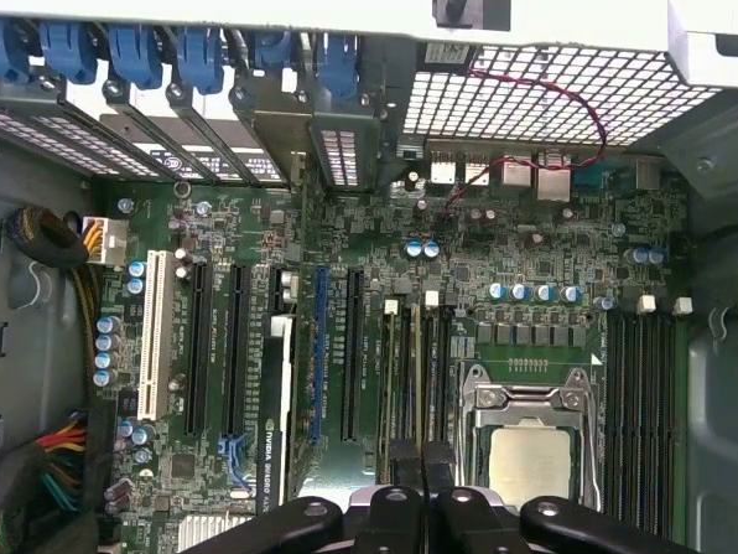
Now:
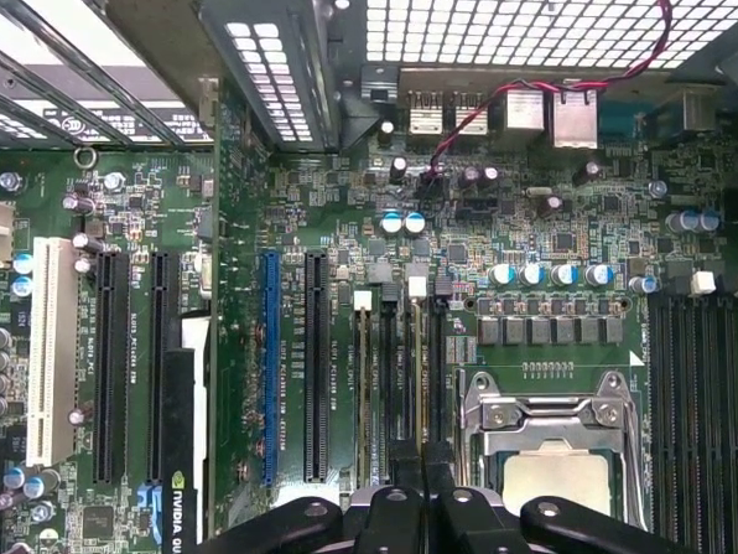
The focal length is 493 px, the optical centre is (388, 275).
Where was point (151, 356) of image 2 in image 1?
[230, 342]
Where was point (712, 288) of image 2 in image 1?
[653, 308]
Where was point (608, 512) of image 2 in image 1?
[569, 474]
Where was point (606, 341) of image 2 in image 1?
[573, 345]
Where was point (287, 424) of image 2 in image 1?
[328, 398]
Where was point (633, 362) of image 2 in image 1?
[593, 362]
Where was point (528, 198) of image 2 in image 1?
[518, 233]
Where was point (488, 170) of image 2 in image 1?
[488, 212]
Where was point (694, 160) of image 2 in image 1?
[647, 208]
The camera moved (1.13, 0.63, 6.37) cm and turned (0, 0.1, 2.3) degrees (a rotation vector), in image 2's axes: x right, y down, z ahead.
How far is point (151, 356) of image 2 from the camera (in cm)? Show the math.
In image 1: (230, 342)
Lens distortion: small
Without the rotation = (230, 342) rotated by (0, -0.1, -2.3) degrees = (232, 348)
Parallax in x = 232 - 151 = 81 px
Pixels from centre = 232 - 388 = -156 px
Depth = (focal length × move right - pixels from centre × move ahead) / parallax = (493 × 1.13 - (-156) × 6.37) / 81 = (557.09 - (-993.72)) / 81 = 1550.81 / 81 = 19.1 cm
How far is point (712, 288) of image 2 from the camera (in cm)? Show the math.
In image 1: (653, 308)
Lens distortion: small
Without the rotation = (653, 308) rotated by (0, -0.1, -2.3) degrees = (653, 297)
Parallax in x = 653 - 712 = -59 px
Pixels from centre = 653 - 388 = 265 px
Depth = (focal length × move right - pixels from centre × move ahead) / parallax = (493 × 1.13 - 265 × 6.37) / (-59) = (557.09 - 1688.05) / (-59) = -1130.96 / (-59) = 19.2 cm
